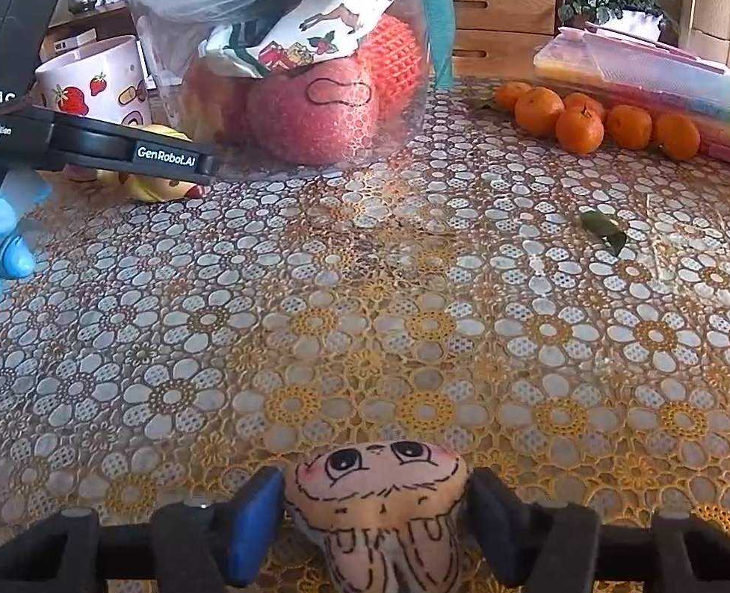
<question>So how far away from us is pixel x=557, y=391 in this picture?</question>
<answer>198 millimetres</answer>
<question>Which is the more faraway one, pixel x=248, y=14 or pixel x=462, y=329?</question>
<answer>pixel x=248, y=14</answer>
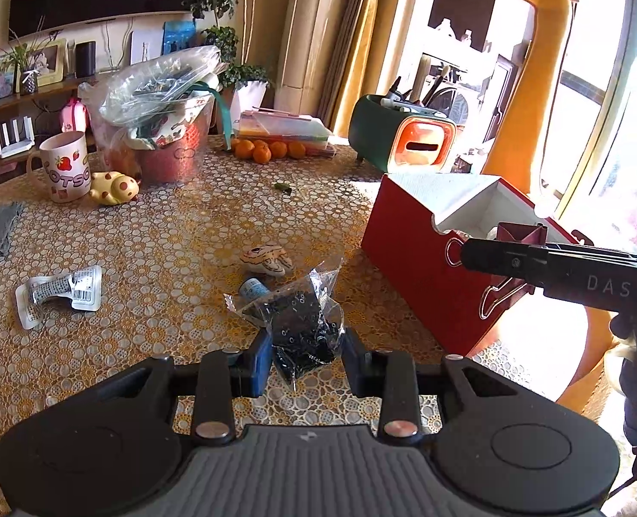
<question>So how far away from us is pixel x=324, y=44 in this picture?</question>
<answer>1503 millimetres</answer>
<question>Which is the more faraway one, pixel x=426, y=65 or pixel x=273, y=249?</question>
<answer>pixel x=426, y=65</answer>
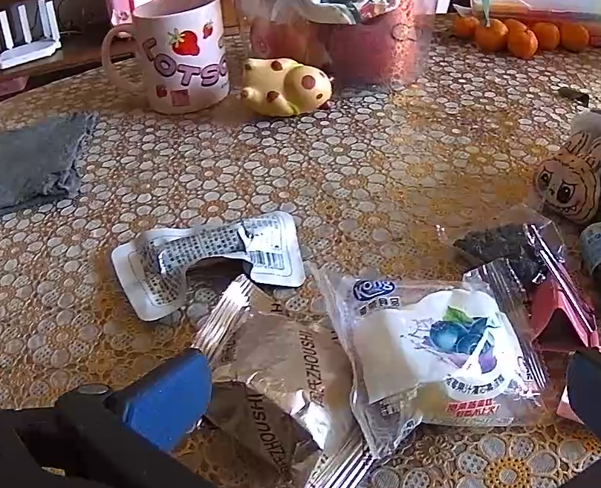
<question>So how far away from us is pixel x=197, y=286 in this picture?</question>
<answer>318 millimetres</answer>
<question>Which is the more faraway one, pixel x=76, y=102 or pixel x=277, y=453?</question>
<answer>pixel x=76, y=102</answer>
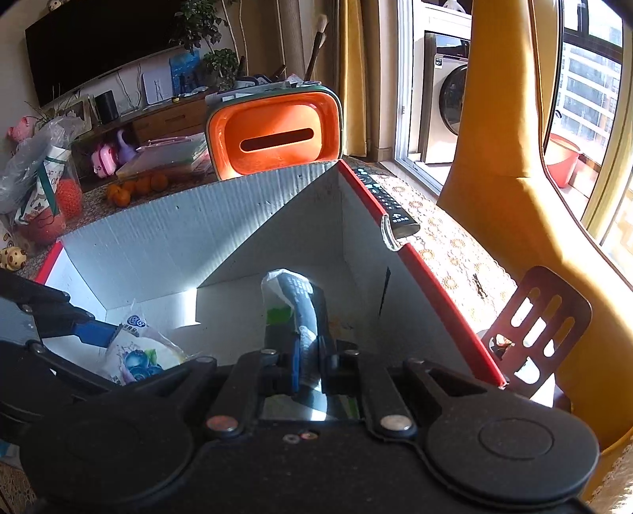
<question>So how far away from us is pixel x=478, y=82 in this picture?</question>
<answer>375 millimetres</answer>
<question>Which is the more faraway one, pixel x=328, y=110 or pixel x=195, y=352?</question>
<answer>pixel x=328, y=110</answer>
